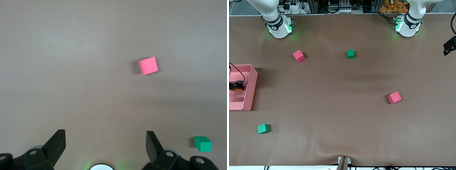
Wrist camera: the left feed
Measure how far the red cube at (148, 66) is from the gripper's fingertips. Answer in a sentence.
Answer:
It measures 0.437 m.
